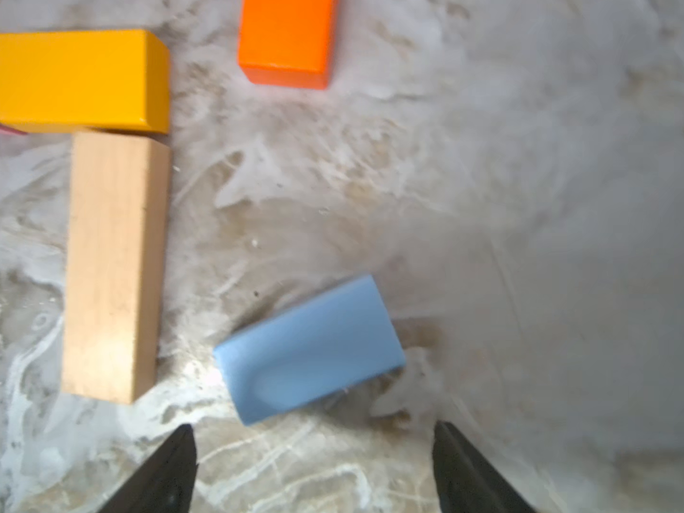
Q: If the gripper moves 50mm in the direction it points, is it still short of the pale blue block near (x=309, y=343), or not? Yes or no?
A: No
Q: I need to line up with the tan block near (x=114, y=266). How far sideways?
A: 73mm to the left
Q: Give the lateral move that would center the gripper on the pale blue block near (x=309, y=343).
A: 3mm to the left
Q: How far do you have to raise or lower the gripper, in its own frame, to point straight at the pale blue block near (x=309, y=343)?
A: 16mm up
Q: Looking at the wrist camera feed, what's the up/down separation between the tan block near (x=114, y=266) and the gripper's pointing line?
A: 34mm up
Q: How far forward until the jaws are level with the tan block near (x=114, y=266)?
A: 38mm
